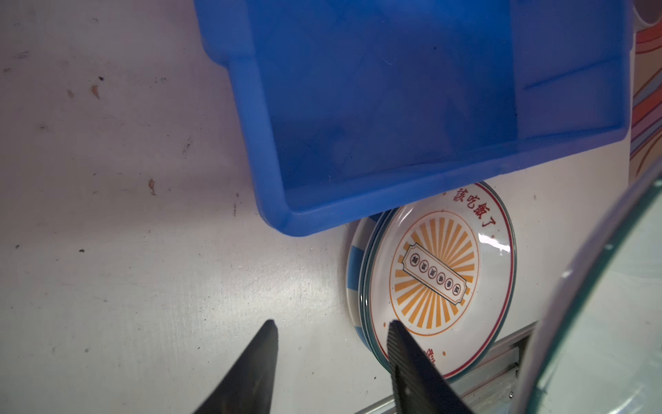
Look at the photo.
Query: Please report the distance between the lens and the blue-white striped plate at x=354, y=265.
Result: Measured from the camera, the blue-white striped plate at x=354, y=265 is 8.0 in away.
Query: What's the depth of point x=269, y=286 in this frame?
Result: The camera sees point x=269, y=286 at a depth of 7.9 in.
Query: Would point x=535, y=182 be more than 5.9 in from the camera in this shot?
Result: yep
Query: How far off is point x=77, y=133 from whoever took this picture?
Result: Point x=77, y=133 has a depth from the camera of 5.8 in.
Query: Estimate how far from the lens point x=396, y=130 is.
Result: As far as I can tell, point x=396, y=130 is 9.2 in from the camera.
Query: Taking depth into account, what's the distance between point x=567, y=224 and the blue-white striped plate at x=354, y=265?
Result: As the crow flies, point x=567, y=224 to the blue-white striped plate at x=354, y=265 is 16.1 in.
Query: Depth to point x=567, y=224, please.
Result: Point x=567, y=224 is at a depth of 15.1 in.
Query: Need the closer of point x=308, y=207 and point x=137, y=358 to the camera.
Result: In the comparison between point x=308, y=207 and point x=137, y=358, the closer to the camera is point x=308, y=207.
